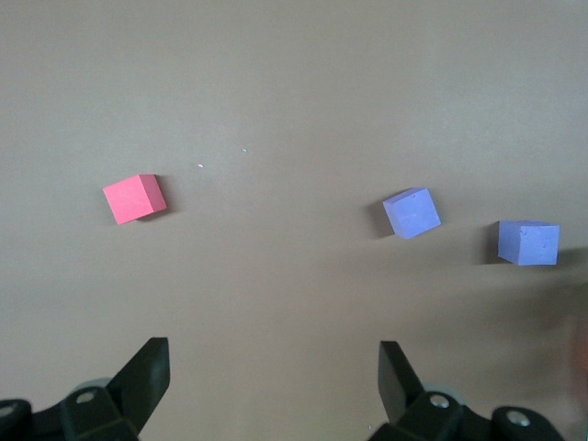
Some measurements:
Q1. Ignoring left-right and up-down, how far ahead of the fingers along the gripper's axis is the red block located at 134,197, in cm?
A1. 37.4 cm.

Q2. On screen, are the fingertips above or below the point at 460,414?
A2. Above.

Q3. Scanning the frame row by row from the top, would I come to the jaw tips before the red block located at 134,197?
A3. No.

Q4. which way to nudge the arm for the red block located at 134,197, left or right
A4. Left.

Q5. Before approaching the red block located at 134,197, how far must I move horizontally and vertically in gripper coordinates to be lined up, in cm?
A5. Left by 23.3 cm, up by 6.9 cm.

